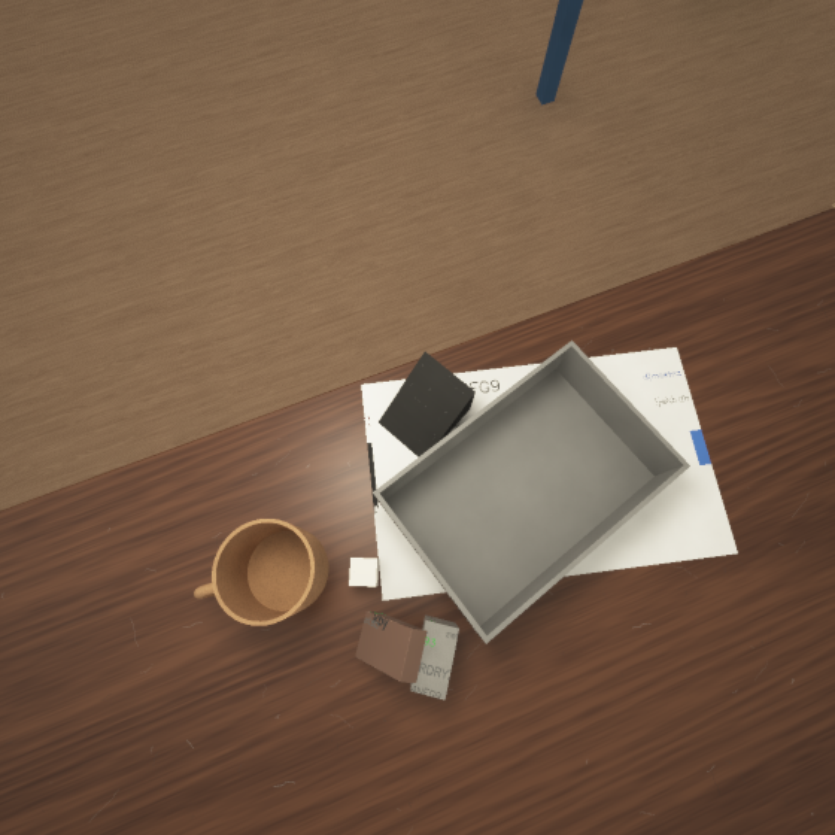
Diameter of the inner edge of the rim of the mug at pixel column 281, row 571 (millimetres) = 87
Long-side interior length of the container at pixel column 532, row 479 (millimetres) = 258
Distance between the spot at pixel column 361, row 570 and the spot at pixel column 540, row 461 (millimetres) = 231
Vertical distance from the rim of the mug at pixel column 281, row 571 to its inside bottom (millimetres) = 81
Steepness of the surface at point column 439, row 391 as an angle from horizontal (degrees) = 37
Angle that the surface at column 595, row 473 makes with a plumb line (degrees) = 90
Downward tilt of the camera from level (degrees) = 73
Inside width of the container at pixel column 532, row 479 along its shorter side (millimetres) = 165
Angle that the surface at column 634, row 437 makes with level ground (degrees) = 90
